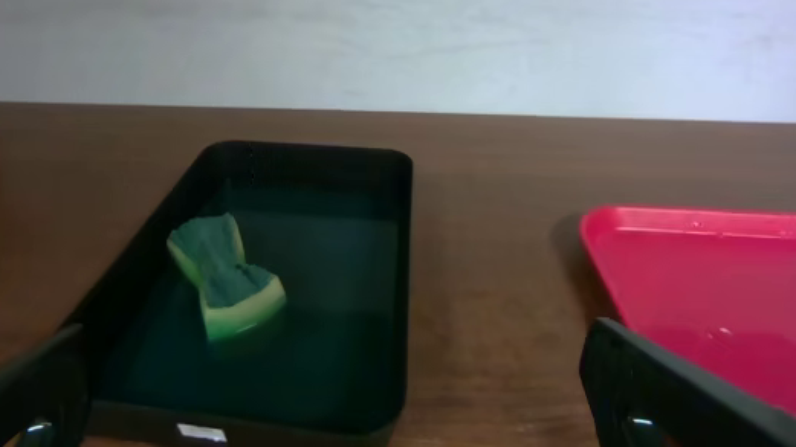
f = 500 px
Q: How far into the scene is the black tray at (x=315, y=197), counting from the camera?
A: 17.7 inches
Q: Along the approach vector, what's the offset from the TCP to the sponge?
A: 6.8 inches
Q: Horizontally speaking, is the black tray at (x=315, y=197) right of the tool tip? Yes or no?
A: No
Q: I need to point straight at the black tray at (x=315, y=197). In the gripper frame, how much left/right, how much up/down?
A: Left 1.0 inches, down 5.7 inches
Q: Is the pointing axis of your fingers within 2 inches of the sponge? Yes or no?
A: No
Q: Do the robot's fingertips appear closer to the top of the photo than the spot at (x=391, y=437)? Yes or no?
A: Yes
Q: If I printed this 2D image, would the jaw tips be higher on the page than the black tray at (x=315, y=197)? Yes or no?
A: No
